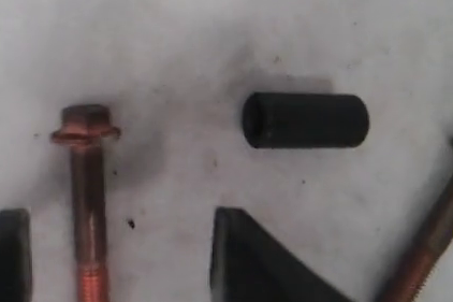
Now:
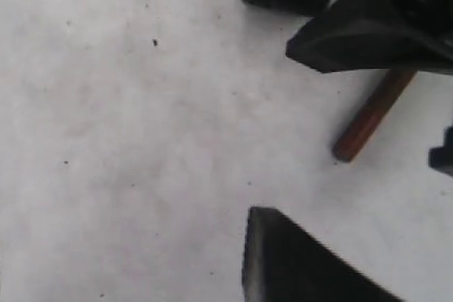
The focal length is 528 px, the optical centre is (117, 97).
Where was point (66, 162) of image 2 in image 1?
out of view
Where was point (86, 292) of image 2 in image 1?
out of view
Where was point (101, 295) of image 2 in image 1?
out of view
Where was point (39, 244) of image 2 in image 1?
out of view
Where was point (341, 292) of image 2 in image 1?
on the gripper
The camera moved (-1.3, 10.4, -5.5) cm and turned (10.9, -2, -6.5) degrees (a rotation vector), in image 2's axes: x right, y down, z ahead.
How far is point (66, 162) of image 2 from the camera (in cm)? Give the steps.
Same point in image 1: out of view, so can't triangulate
Depth by eye ≈ 20.5 cm
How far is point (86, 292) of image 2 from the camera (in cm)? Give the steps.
Same point in image 1: out of view, so can't triangulate
Depth by eye ≈ 20.0 cm
